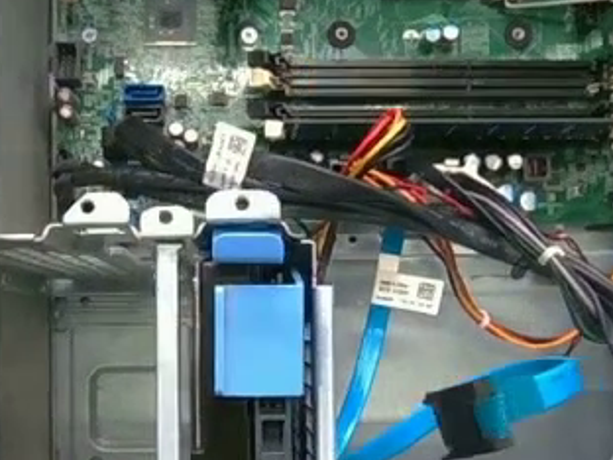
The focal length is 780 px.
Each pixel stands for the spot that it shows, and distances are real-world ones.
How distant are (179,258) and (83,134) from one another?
0.156 metres

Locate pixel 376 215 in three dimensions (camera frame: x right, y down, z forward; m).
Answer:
(0.023, -0.004, 0.264)

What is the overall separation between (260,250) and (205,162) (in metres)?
0.085

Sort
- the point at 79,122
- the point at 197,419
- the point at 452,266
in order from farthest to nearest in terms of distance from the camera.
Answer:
the point at 79,122 → the point at 452,266 → the point at 197,419

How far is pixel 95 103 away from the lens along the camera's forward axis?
0.323m

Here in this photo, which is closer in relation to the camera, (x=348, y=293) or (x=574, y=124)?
(x=574, y=124)

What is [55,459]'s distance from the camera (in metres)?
0.316

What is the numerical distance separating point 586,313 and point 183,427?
0.488ft

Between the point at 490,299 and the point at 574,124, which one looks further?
the point at 490,299

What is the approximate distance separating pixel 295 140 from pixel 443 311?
98 mm

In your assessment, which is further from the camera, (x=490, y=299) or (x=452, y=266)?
(x=490, y=299)

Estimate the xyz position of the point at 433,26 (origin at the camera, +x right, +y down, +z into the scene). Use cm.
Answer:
(5.2, -8.4, 33.9)

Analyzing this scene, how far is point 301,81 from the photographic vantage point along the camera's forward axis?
12.67 inches

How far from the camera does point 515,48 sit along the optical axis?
0.342 m

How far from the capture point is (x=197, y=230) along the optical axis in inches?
7.24

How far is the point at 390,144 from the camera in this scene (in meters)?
0.266

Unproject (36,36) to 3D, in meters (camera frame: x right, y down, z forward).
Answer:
(-0.101, -0.072, 0.291)

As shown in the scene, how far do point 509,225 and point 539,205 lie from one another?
0.071m

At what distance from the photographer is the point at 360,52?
13.28 inches

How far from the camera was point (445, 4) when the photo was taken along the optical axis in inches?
13.51

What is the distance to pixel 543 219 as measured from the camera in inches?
13.26

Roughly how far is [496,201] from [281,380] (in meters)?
0.130

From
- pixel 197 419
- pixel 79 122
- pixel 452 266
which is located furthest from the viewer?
pixel 79 122
